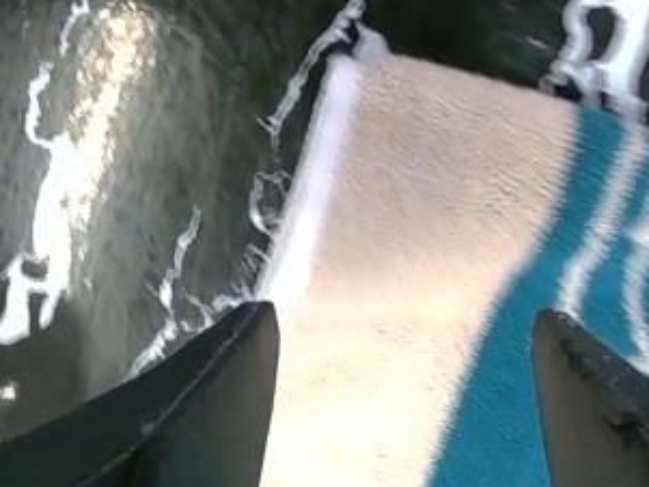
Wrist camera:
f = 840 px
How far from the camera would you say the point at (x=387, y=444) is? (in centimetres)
That's 21.0 centimetres.
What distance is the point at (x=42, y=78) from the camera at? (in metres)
That's 0.190 metres.
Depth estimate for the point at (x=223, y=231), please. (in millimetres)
I'd say 200 millimetres.
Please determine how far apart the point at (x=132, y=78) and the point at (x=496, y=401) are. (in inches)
Estimated: 4.5 inches.
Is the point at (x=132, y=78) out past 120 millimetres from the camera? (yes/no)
yes
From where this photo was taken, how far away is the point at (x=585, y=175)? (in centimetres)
About 18.8 centimetres from the camera.
